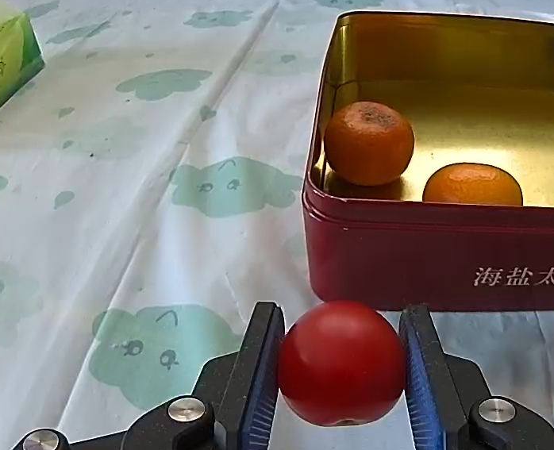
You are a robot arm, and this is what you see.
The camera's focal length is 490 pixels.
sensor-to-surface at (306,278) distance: 7.5 inches.
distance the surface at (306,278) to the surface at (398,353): 3.4 inches.
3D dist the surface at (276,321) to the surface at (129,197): 5.7 inches.
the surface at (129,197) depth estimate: 9.3 inches.
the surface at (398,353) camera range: 4.2 inches.
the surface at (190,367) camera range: 6.5 inches.
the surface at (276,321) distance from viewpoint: 4.7 inches.
